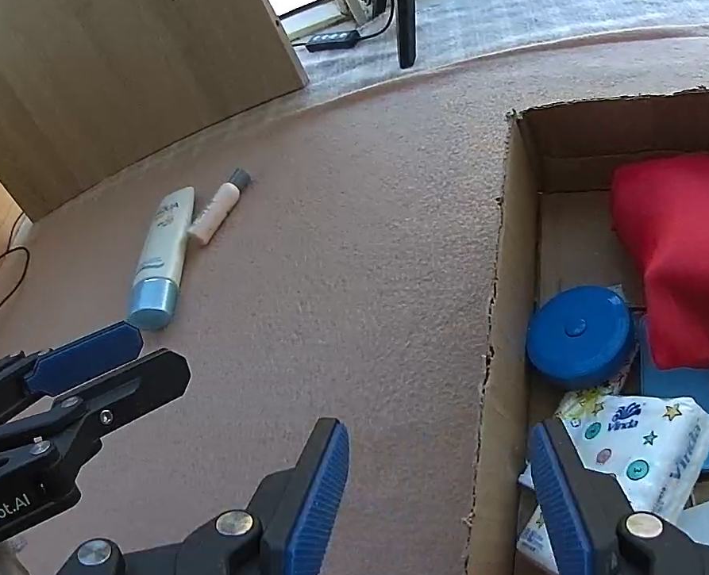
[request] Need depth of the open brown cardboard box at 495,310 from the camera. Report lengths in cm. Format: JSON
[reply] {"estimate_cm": 18}
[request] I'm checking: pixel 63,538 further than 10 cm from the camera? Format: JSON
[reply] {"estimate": true}
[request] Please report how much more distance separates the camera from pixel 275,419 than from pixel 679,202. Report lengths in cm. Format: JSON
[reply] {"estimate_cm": 11}
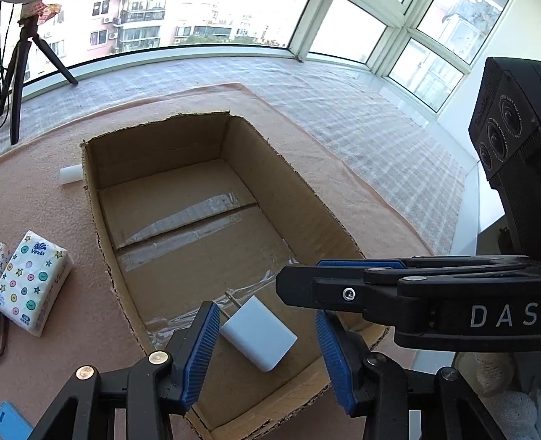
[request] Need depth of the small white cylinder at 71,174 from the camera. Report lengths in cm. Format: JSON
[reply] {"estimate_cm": 22}
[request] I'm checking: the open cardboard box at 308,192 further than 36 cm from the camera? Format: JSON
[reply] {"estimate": false}
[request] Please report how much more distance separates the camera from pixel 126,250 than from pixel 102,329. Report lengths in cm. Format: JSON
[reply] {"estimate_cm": 4}
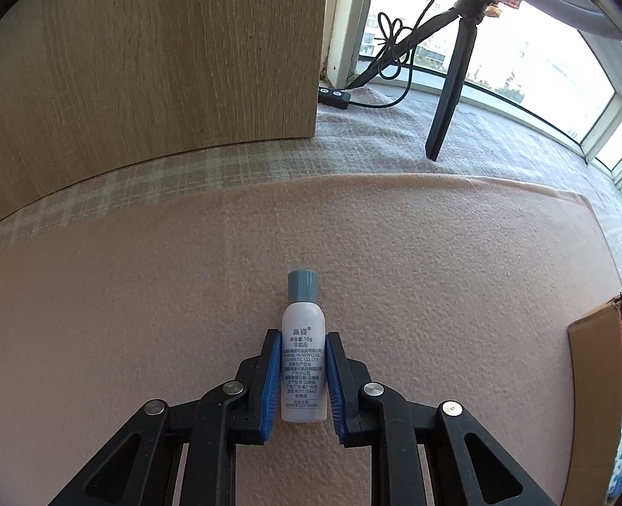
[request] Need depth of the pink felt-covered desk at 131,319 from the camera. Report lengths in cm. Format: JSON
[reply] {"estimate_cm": 12}
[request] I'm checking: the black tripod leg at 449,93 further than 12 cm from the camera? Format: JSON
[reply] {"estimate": true}
